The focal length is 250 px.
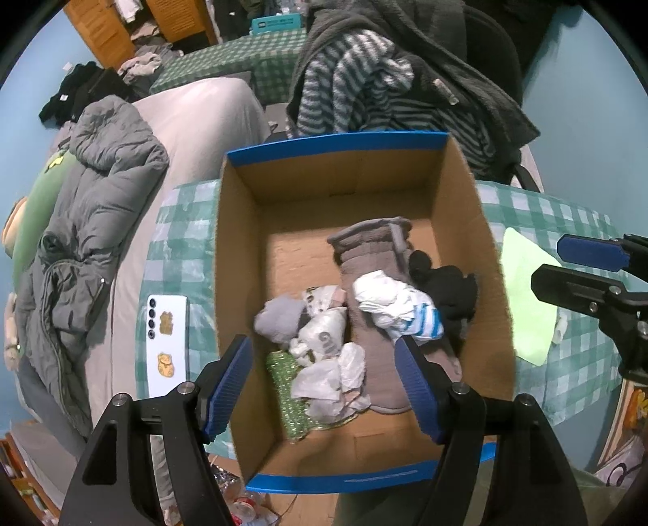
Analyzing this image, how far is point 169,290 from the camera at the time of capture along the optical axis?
296mm

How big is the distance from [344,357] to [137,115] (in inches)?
49.39

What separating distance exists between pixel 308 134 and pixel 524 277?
42.9cm

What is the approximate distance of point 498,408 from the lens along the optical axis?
6.1cm

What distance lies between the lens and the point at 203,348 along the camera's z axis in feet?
0.911

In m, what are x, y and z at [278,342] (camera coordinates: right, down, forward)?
(-0.044, 0.070, 0.239)

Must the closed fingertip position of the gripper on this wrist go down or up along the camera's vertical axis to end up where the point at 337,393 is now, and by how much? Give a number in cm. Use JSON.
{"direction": "down", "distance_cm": 7.7}

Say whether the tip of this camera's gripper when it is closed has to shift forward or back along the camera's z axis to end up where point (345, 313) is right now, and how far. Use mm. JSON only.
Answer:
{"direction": "forward", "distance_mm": 105}

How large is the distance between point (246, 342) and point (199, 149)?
2.697 feet

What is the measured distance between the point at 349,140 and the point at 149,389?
0.403m

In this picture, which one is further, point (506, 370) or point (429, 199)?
point (429, 199)

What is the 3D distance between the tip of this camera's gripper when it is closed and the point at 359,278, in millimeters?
92

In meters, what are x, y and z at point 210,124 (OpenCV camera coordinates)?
(-0.403, -0.532, 0.709)

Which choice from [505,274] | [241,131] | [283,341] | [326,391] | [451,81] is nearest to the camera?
[326,391]

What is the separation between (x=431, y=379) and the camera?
79 millimetres

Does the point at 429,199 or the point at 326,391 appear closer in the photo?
the point at 326,391

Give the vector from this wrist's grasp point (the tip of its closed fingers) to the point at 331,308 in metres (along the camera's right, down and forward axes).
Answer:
(0.009, -0.001, 0.103)

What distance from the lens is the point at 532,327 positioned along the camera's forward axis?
0.822ft

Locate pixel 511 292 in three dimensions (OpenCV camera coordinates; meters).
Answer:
(0.256, 0.027, 0.265)

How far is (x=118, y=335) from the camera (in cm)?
55.1

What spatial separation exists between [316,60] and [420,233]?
0.311 meters

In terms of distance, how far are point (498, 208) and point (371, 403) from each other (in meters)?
0.318

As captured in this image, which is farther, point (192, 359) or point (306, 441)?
point (192, 359)

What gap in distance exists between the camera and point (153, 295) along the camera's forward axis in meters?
0.295

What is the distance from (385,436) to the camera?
8.92 inches

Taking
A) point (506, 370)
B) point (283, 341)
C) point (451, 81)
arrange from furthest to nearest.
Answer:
1. point (451, 81)
2. point (283, 341)
3. point (506, 370)

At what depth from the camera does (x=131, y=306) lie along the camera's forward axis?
0.567 metres
